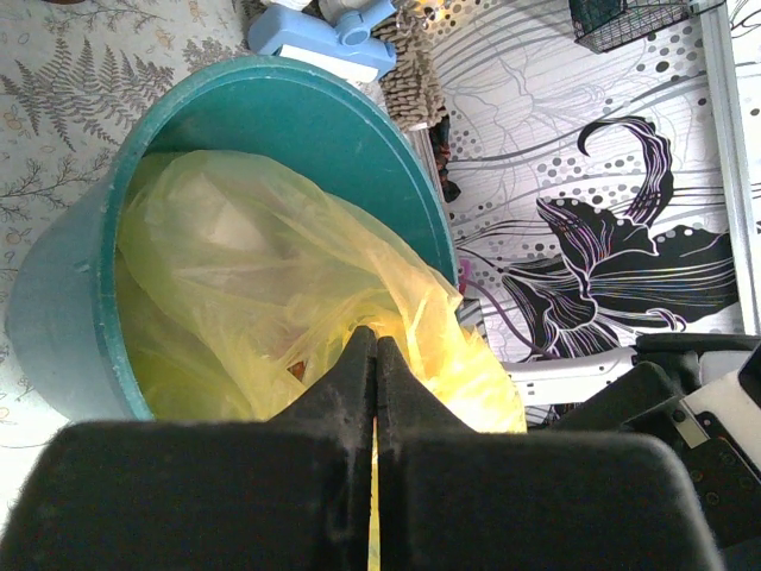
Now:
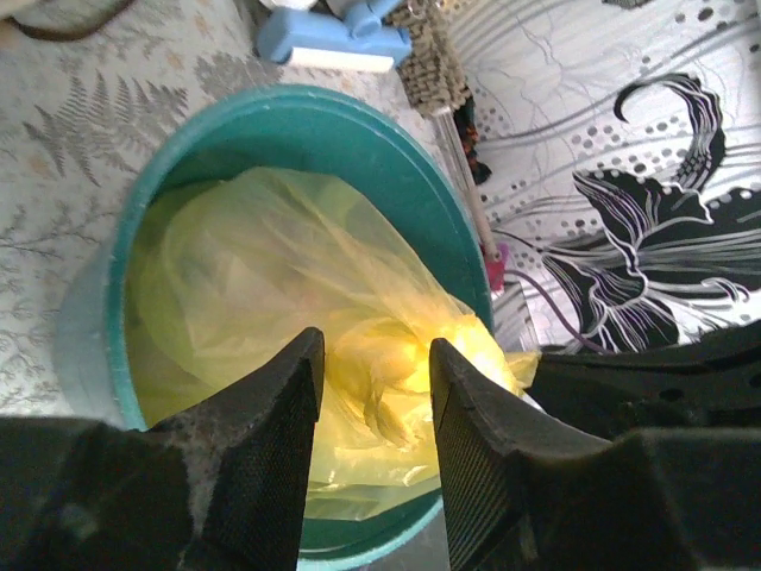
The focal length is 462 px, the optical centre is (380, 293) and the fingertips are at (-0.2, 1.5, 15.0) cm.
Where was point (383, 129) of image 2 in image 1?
[373, 117]
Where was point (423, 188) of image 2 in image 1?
[405, 183]
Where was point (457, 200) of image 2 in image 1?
[435, 197]
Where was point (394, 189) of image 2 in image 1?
[376, 181]
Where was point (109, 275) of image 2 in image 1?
[107, 203]
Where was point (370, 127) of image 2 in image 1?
[360, 114]
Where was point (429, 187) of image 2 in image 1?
[411, 182]
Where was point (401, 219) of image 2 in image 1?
[379, 212]
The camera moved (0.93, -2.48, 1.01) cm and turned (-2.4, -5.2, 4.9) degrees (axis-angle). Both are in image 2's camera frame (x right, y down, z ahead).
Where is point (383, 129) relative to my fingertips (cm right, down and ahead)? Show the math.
Match in image 1: (373, 117)
Lens distortion: small
Corrected for the turn = (373, 117) rotated by (2.4, 5.2, -4.9) degrees = (399, 94)
Shift in y = 94 - 129 = -35 px
Pixels from centre = 94 - 293 = -199 px
Depth = (focal length × move down - pixels from centre × move ahead) / shift = (462 × (-2.48) - (-199) × 1.01) / (-35) = (-1145.76 - (-200.99)) / (-35) = -944.77 / (-35) = 27.0 cm
Right of the camera = (x - centre x) × depth / focal length = (383 - 380) × 27.0 / 462 = 0.2 cm
Down from the camera = (y - centre y) × depth / focal length = (129 - 293) × 27.0 / 462 = -9.6 cm
Offset = (right, down, depth) - fingertips = (0.2, -9.6, 27.0) - (-0.2, 1.5, 15.0) = (0.4, -11.1, 12.0) cm
Is that point where the fingertips would close? no
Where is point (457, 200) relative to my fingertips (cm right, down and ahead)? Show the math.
Match in image 1: (435, 197)
Lens distortion: small
Corrected for the turn = (435, 197) rotated by (2.4, 5.2, -4.9) degrees = (469, 169)
Shift in y = 169 - 200 = -31 px
Pixels from centre = 169 - 293 = -124 px
Depth = (focal length × move down - pixels from centre × move ahead) / shift = (462 × (-2.48) - (-124) × 1.01) / (-31) = (-1145.76 - (-125.24)) / (-31) = -1020.52 / (-31) = 32.9 cm
Right of the camera = (x - centre x) × depth / focal length = (457 - 380) × 32.9 / 462 = 5.5 cm
Down from the camera = (y - centre y) × depth / focal length = (200 - 293) × 32.9 / 462 = -6.6 cm
Offset = (right, down, depth) - fingertips = (5.5, -6.6, 32.9) - (-0.2, 1.5, 15.0) = (5.7, -8.1, 17.9) cm
Is that point where the fingertips would close? no
